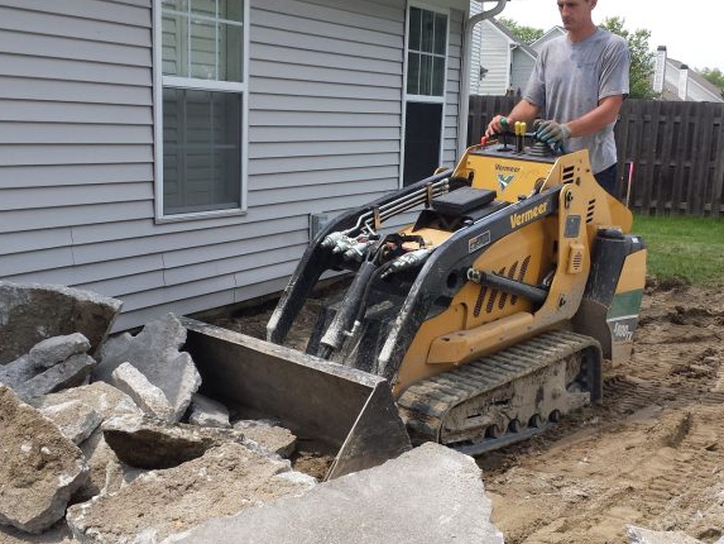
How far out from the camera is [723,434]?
620cm

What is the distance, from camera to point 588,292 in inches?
266

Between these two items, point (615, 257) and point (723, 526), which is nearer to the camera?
point (723, 526)

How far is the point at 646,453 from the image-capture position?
577 cm

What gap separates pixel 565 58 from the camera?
6832 millimetres

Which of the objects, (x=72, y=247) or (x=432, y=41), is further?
(x=432, y=41)

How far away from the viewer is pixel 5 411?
4219 mm

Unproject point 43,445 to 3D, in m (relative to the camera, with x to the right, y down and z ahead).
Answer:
(-1.26, 0.69, 4.09)

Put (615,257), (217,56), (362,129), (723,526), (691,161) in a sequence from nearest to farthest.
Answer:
1. (723,526)
2. (615,257)
3. (217,56)
4. (362,129)
5. (691,161)

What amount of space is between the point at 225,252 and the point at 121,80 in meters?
1.76

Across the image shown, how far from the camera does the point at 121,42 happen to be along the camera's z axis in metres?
7.30

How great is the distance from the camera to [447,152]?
12471 millimetres

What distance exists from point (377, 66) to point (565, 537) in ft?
23.2

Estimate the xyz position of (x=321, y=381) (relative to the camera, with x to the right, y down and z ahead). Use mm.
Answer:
(-190, 512, 4886)

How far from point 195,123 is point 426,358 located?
11.3 feet

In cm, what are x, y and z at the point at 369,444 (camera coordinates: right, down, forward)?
(3, 74, 444)

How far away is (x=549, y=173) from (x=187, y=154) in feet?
10.1

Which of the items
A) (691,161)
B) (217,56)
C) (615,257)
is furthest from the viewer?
(691,161)

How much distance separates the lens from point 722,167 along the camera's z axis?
57.3 feet

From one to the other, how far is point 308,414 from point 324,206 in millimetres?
5180

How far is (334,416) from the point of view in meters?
4.89

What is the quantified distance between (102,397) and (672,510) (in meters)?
2.69

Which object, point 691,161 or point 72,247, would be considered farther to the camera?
point 691,161
